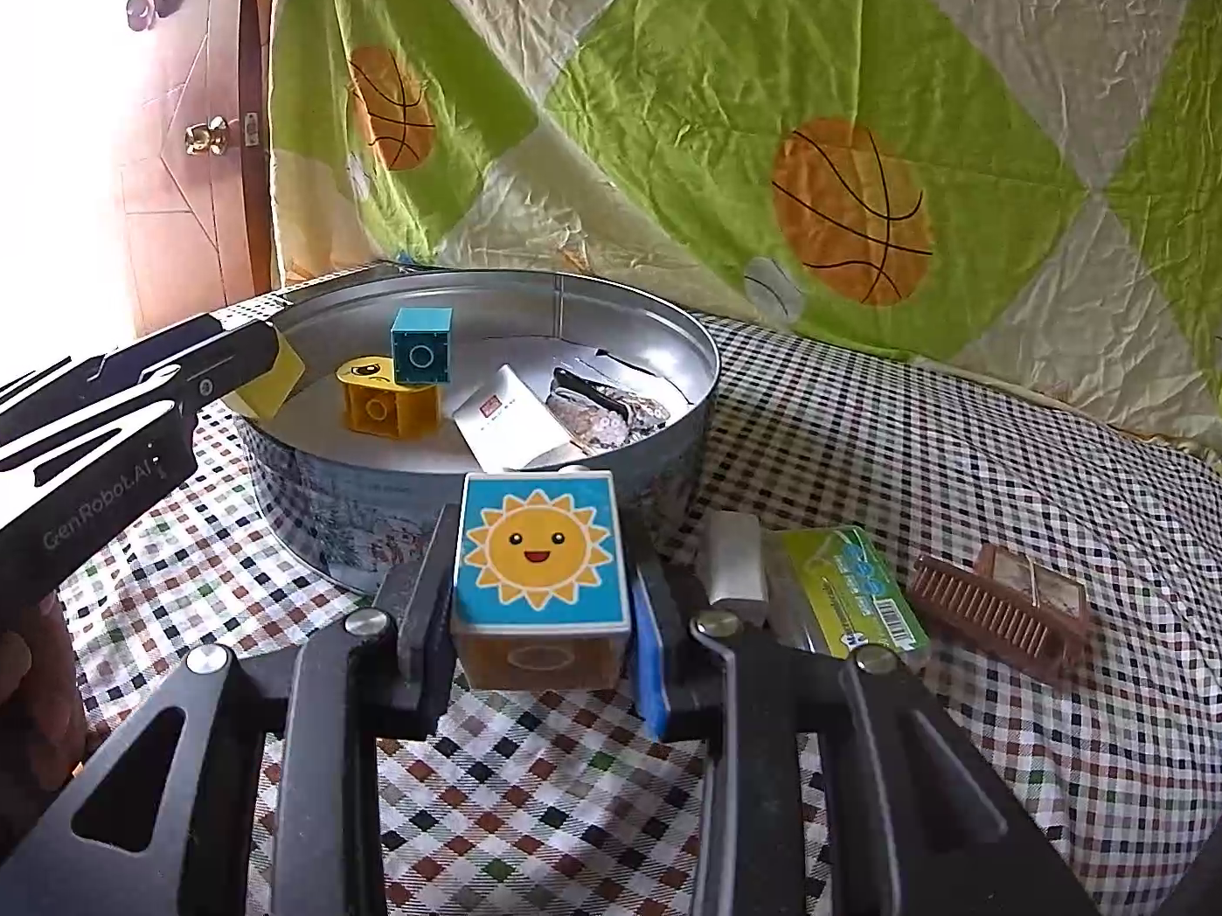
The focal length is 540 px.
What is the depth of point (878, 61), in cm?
31.5
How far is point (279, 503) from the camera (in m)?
0.20
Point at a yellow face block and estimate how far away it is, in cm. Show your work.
Position in the image: (387, 397)
Endpoints: (387, 357), (387, 438)
Size in pixels = 438 - 357 = 81 px
True size ≈ 4.7 cm
Distance from the camera = focal length * true size / size in pixels = 540 * 4.7 / 81 = 31.3 cm
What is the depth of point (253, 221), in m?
0.73
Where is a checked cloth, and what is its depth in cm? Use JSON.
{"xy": [925, 410], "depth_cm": 34.1}
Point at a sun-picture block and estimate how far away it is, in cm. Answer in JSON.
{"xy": [540, 554], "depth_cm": 9.5}
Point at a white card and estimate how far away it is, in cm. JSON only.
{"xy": [514, 423], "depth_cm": 25.0}
